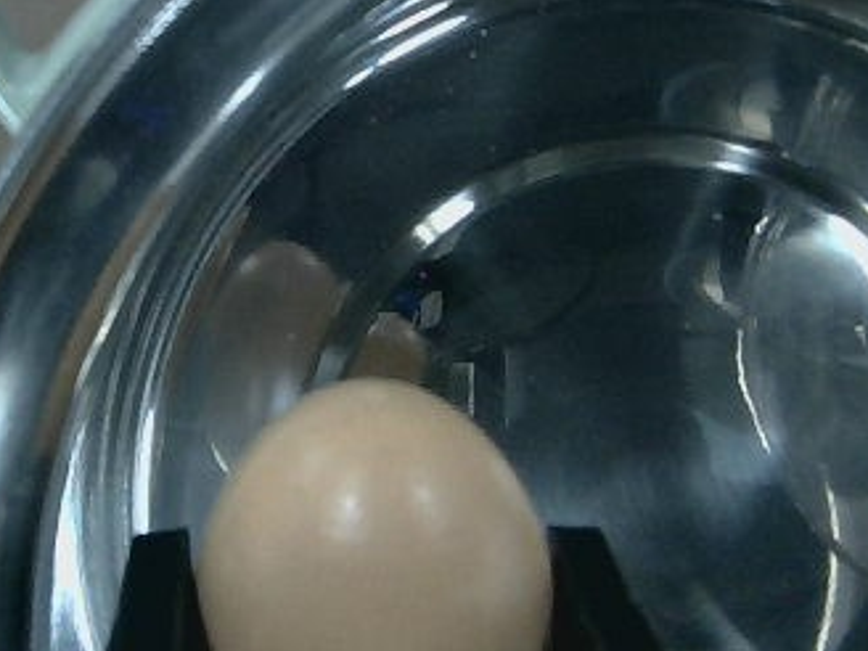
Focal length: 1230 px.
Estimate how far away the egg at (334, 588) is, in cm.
13.7
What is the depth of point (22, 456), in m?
0.148
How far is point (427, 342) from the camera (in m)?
0.272
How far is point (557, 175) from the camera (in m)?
0.270
